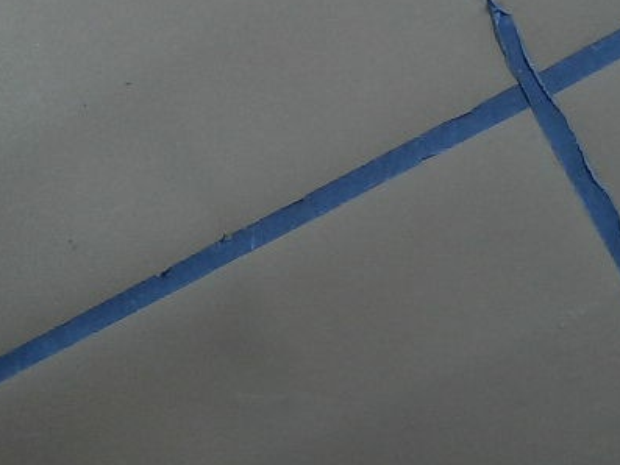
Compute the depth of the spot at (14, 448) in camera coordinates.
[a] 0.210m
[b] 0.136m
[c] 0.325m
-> [c] 0.325m
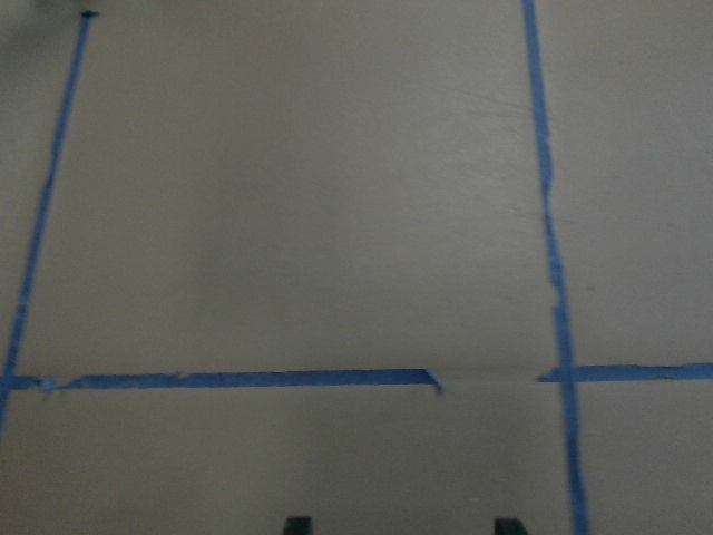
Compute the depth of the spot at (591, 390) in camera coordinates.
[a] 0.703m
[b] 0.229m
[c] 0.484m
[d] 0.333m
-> [d] 0.333m
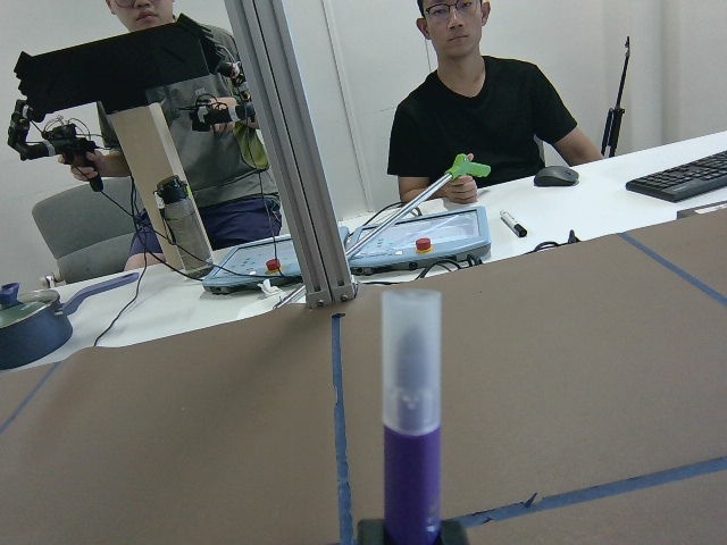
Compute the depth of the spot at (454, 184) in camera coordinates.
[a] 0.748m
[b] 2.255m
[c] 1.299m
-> [c] 1.299m
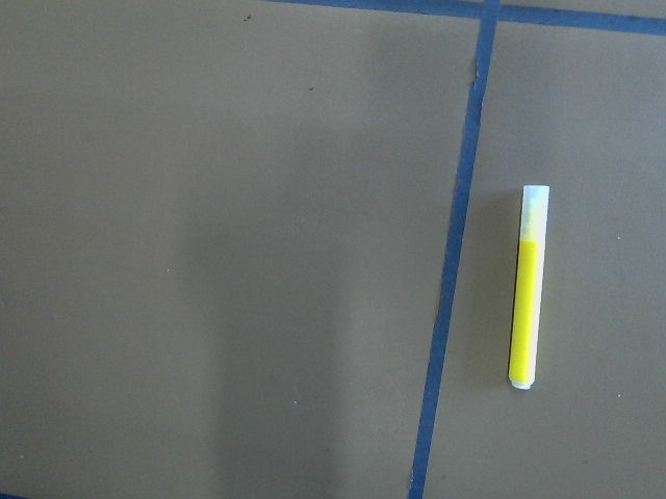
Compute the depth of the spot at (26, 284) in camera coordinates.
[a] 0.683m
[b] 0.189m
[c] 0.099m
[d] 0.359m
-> [d] 0.359m
